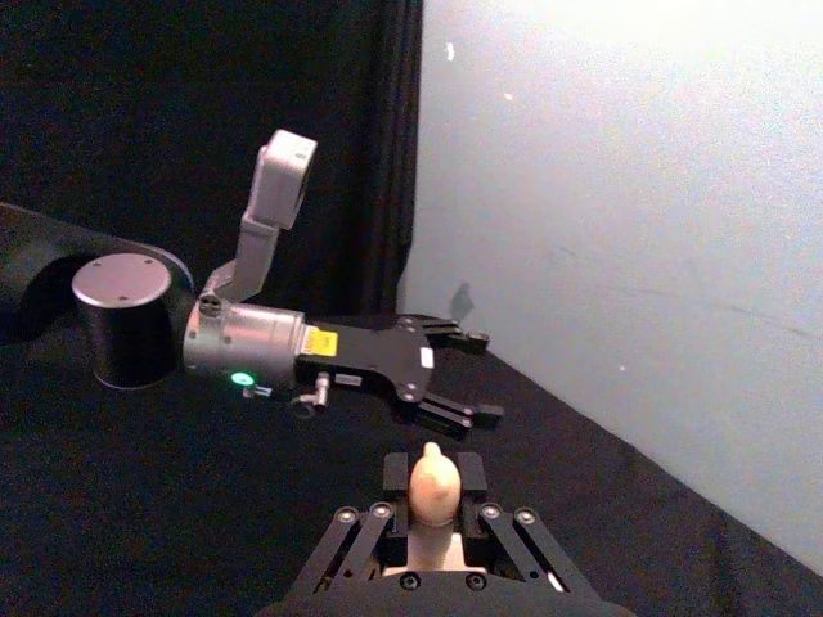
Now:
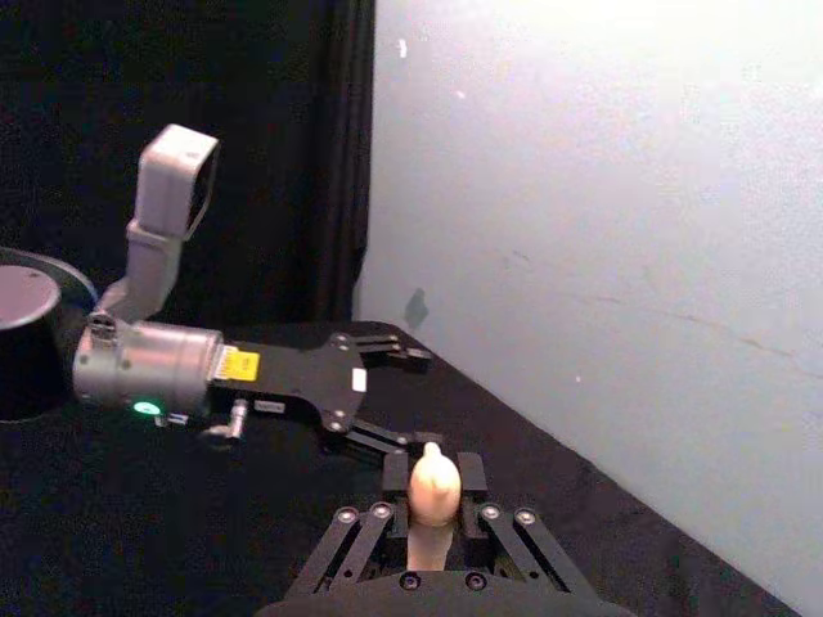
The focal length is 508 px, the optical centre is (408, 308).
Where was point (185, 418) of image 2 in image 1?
[269, 390]
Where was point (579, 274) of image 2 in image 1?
[625, 267]
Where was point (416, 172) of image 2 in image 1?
[462, 170]
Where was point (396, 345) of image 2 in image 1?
[457, 328]
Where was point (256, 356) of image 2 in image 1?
[335, 335]
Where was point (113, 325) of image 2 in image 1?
[219, 305]
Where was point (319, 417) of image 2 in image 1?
[394, 389]
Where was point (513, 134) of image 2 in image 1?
[561, 133]
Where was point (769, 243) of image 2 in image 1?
[817, 237]
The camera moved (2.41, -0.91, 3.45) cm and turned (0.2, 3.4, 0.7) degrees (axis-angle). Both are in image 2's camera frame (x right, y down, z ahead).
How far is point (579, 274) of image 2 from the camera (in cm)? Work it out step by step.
In image 1: (625, 267)
Lens distortion: small
With the camera's turn undone = (625, 267) rotated by (-0.2, -3.4, -0.7) degrees = (590, 267)
Disparity in x = 590 - 579 = 11 px
Pixels from centre = 590 - 408 = 182 px
Depth = (focal length * move right - pixels from centre * move ahead) / disparity = (508 * 2.41 - 182 * 3.45) / 11 = (1224.28 - 627.9) / 11 = 596.38 / 11 = 54.2 cm
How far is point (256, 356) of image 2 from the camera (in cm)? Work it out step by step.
In image 1: (335, 335)
Lens distortion: small
With the camera's turn undone = (335, 335) rotated by (-0.2, -3.4, -0.7) degrees = (304, 338)
Disparity in x = 304 - 256 = 48 px
Pixels from centre = 304 - 408 = -104 px
Depth = (focal length * move right - pixels from centre * move ahead) / disparity = (508 * 2.41 - (-104) * 3.45) / 48 = (1224.28 - (-358.8)) / 48 = 1583.08 / 48 = 33.0 cm
